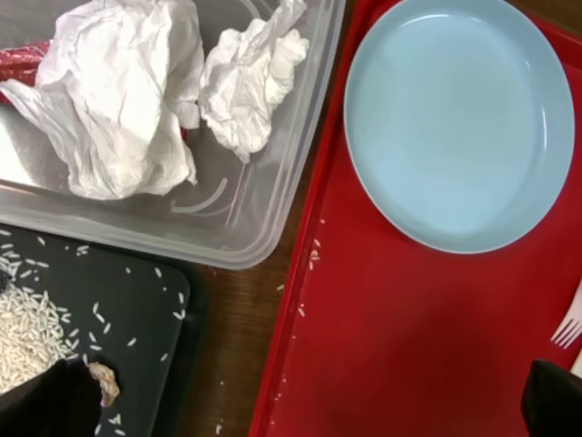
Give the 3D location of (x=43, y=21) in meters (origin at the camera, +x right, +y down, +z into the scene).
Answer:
(-0.142, -0.113, 0.262)

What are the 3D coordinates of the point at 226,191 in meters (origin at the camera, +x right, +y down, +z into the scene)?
(-0.040, -0.017, 0.283)

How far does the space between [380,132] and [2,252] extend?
9.62 inches

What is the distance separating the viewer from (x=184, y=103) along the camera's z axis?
0.852 ft

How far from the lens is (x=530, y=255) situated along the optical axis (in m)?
0.34

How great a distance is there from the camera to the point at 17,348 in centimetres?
25.7

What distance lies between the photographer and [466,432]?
12.81 inches

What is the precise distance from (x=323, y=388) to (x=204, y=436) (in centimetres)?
8.3

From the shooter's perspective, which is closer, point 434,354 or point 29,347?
point 29,347

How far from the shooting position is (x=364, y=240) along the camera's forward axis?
0.31 m

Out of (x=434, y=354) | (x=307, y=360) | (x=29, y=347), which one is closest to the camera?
(x=29, y=347)

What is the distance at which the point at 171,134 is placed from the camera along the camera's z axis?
0.26 meters

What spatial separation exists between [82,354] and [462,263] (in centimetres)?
26.2

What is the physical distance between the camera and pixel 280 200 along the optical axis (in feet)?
0.63

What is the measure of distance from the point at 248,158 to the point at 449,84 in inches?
6.44

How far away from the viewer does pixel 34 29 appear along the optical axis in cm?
26.1

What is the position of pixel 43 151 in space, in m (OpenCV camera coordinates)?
(-0.142, -0.038, 0.261)

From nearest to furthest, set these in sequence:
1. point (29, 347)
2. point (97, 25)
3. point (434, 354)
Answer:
point (97, 25), point (29, 347), point (434, 354)

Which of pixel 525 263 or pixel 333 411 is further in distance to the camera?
pixel 525 263

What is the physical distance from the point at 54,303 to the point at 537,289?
342 mm

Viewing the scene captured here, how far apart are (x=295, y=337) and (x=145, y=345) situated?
9.4 cm

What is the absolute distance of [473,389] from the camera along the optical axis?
327 millimetres

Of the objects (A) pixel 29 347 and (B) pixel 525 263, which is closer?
(A) pixel 29 347
